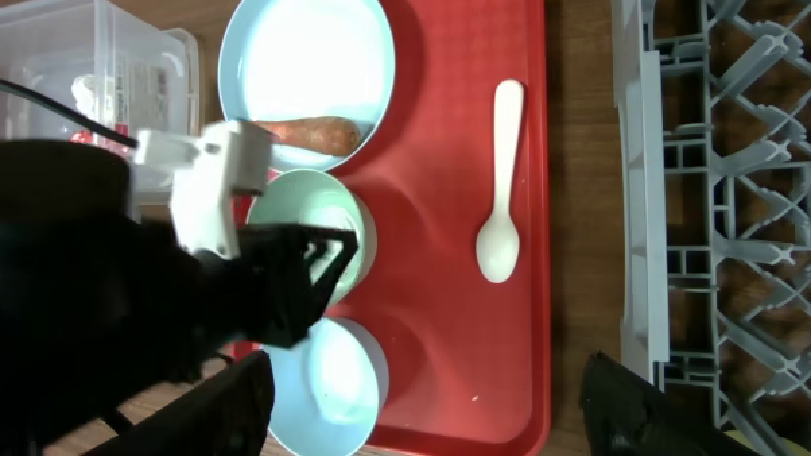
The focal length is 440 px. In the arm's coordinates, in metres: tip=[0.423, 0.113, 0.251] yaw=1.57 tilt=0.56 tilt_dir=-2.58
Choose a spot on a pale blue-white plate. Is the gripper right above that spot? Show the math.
Pale blue-white plate: at (306, 58)
Where the gripper would land: (533, 271)
Offset right in the picture ≈ -0.211 m
Offset up in the picture ≈ 0.194 m
Picture right, in the arm's axes = (cos(yaw), sin(yaw)) = (cos(1.57), sin(1.57)) = (0.001, 1.000)
Picture up, in the arm's axes = (-sin(yaw), cos(yaw)) = (-1.000, 0.001)
Move = offset right · picture right + offset up · picture up = -0.211 · (0.001, 1.000) + 0.194 · (-1.000, 0.001) = (-0.194, -0.211) m
Goal = tip + move = (0.423, 0.113) + (-0.194, -0.211) = (0.229, -0.098) m
Distance to move = √((-0.194)² + (-0.211)²) = 0.287 m
Lined up (within 0.02 m)? 0.287 ≥ 0.02, so no
